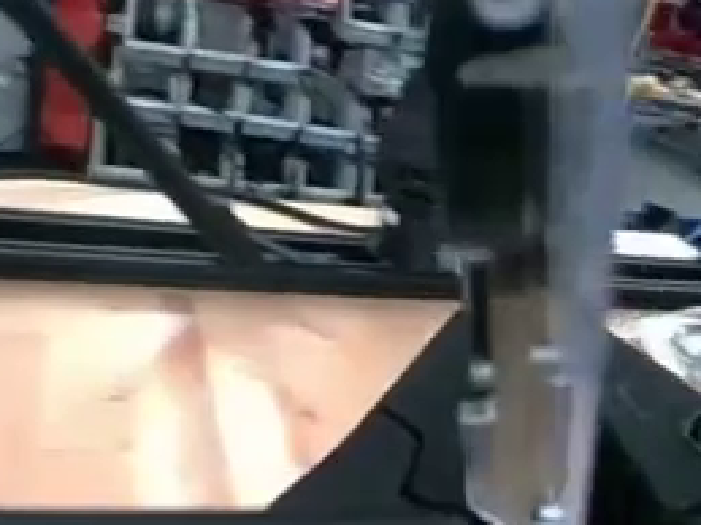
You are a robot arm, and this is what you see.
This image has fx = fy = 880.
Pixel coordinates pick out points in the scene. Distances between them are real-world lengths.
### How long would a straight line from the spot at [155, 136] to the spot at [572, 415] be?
Straight line: 0.543 m.

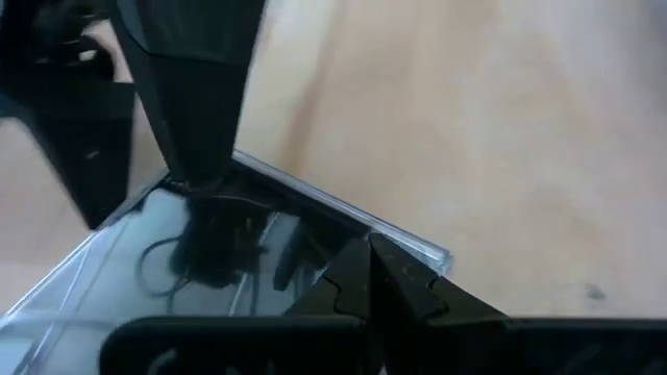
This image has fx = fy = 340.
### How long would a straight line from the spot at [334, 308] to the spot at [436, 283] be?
Straight line: 0.023 m.

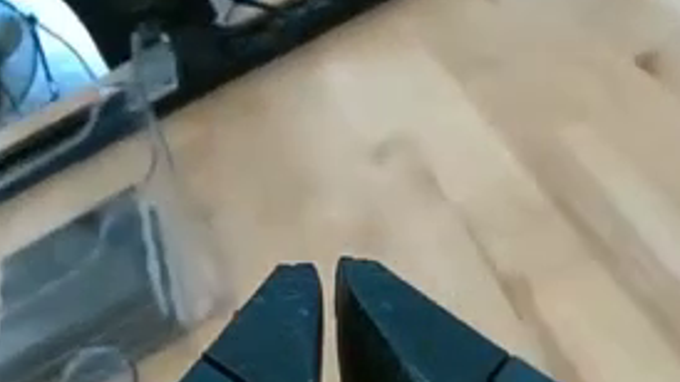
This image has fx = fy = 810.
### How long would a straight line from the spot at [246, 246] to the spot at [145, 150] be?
Straight line: 0.212 m.

